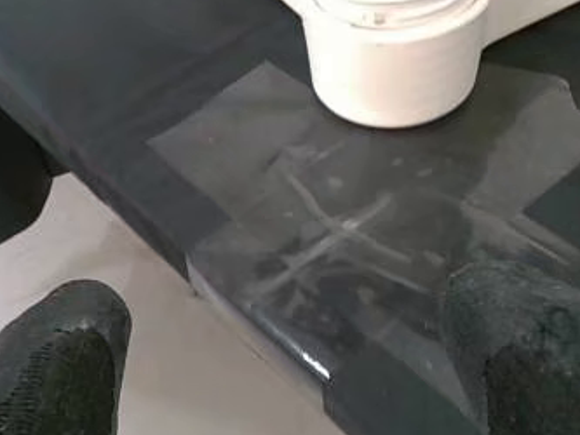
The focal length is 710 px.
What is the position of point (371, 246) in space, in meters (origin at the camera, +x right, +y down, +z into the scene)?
(0.025, 0.009, 0.215)

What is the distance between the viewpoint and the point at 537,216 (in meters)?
0.215

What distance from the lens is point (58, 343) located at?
7.8 centimetres

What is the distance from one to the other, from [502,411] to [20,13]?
0.928 feet

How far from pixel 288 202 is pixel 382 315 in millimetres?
51

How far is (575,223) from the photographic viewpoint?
212mm

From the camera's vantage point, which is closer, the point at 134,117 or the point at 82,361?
the point at 82,361

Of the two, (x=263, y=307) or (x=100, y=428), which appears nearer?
(x=100, y=428)

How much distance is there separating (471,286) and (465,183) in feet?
0.444

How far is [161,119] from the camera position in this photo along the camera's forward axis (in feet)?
0.834

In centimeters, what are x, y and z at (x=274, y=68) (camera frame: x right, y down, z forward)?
(-0.6, -5.5, 26.3)

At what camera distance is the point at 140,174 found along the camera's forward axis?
0.239 metres

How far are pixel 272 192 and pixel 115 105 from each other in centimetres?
7.5

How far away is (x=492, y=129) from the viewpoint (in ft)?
0.770

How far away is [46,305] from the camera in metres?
0.089

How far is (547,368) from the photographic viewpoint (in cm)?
7.3

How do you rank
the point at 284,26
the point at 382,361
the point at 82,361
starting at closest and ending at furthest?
1. the point at 82,361
2. the point at 382,361
3. the point at 284,26

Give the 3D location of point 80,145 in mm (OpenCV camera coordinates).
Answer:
(-76, -26, 251)

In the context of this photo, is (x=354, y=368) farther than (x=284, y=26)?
No

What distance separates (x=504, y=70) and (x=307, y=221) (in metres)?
0.091

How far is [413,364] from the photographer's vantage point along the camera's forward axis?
19.0 centimetres

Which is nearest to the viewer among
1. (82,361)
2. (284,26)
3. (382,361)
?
(82,361)

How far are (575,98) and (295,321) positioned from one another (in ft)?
0.406
